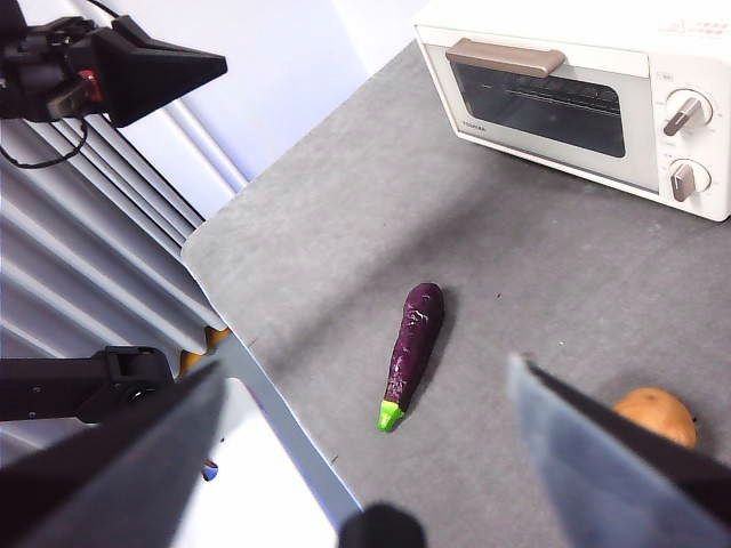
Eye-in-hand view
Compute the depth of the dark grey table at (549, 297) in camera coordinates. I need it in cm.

54.3 centimeters

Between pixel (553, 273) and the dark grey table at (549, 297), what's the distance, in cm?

3.1 centimeters

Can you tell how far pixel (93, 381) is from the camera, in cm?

51.1 centimeters

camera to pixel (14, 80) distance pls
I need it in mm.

339 millimeters

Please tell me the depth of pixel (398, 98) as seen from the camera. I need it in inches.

35.9 inches

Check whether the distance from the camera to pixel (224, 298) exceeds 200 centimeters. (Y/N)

N

